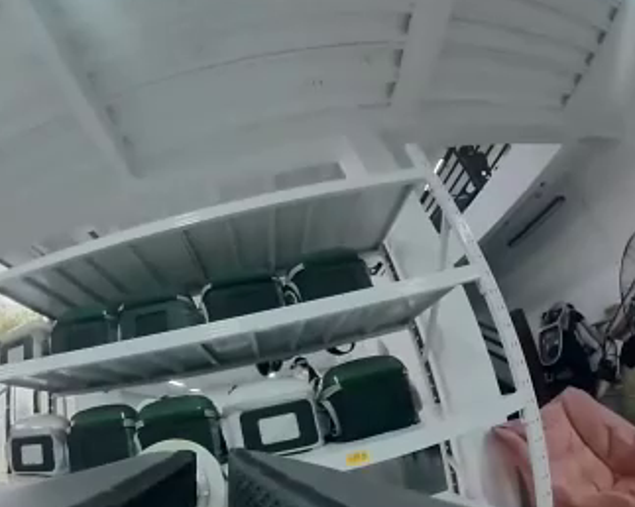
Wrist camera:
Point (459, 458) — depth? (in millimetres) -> Estimated at 1379 mm.
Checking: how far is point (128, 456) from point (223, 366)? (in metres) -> Close to 0.663 m.
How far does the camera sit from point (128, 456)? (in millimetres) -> Close to 770 mm.
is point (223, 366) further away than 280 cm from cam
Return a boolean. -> false
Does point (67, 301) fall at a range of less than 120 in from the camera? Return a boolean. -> true
